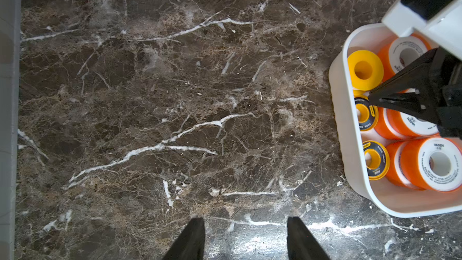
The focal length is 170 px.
| the orange-rimmed white spool at (395,176) left/right of gripper | right |
| jaw tip to the solid yellow spool at (364,63) distance | 11.3 inches |
| fingertip plane to the orange-rimmed white spool at (395,176) | 5.6 inches |
